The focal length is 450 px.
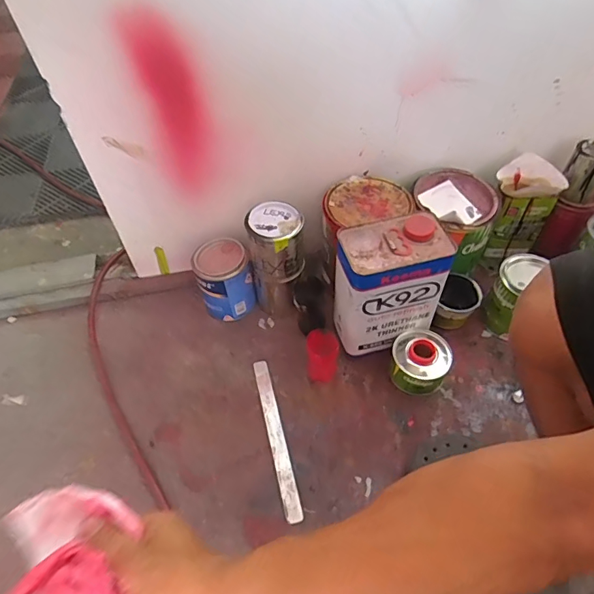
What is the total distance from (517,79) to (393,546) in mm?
821

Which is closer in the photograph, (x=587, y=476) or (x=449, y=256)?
(x=587, y=476)

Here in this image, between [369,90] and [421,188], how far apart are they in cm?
21.9

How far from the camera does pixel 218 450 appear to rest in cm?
75.6

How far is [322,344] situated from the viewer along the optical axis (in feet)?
2.501

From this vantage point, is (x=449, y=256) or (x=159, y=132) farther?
(x=159, y=132)

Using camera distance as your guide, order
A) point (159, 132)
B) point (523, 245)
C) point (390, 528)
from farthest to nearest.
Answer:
point (523, 245) > point (159, 132) > point (390, 528)

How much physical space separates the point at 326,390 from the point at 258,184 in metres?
0.413

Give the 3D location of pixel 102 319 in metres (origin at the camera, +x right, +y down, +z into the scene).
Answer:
(-0.401, 0.046, 0.926)

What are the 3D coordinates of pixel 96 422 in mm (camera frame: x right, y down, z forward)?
(-356, 222, 797)

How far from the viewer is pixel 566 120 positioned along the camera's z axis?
35.61 inches

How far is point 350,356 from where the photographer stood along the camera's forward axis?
84.6 centimetres

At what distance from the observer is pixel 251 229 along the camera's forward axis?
0.769 metres

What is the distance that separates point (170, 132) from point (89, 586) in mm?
649

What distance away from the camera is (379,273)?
669mm

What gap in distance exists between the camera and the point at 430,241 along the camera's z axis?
69.7 cm

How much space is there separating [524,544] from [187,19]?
0.715 metres

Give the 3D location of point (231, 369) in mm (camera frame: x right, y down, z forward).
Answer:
(-125, 137, 856)

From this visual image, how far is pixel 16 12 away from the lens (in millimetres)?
582

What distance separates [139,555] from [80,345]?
0.654 metres

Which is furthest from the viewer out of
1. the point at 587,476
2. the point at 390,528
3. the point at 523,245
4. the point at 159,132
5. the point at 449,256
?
the point at 523,245

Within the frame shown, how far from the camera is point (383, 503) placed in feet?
1.024

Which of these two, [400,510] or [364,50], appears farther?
[364,50]
